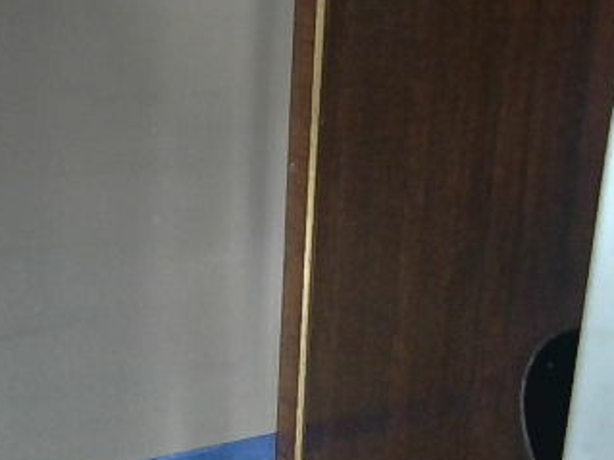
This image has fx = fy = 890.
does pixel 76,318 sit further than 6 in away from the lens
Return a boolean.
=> true
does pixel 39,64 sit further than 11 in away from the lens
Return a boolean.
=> false
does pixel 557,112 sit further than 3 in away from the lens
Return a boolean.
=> true
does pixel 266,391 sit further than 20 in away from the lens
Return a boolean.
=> false
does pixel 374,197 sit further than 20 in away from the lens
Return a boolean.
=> false
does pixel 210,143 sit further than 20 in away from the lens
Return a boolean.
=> false
